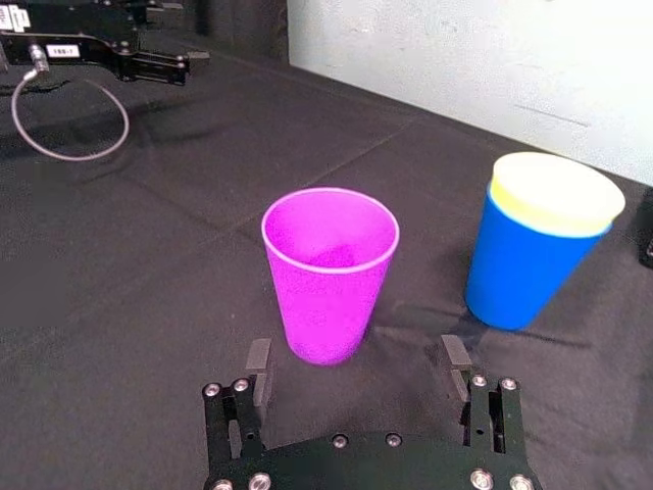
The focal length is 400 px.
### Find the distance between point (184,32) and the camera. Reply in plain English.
Looking through the camera, point (184,32) is about 77 cm away.

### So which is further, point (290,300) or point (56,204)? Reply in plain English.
In this photo, of point (290,300) and point (56,204), the more distant one is point (56,204).

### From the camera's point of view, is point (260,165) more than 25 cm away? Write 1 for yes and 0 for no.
1

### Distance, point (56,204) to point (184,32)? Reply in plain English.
distance from point (56,204) to point (184,32) is roughly 60 cm

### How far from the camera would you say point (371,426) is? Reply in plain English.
Looking through the camera, point (371,426) is about 20 cm away.

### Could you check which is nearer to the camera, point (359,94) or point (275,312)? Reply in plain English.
Between point (359,94) and point (275,312), the lens is nearest to point (275,312).

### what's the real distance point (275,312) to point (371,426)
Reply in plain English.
Point (275,312) and point (371,426) are 9 cm apart.

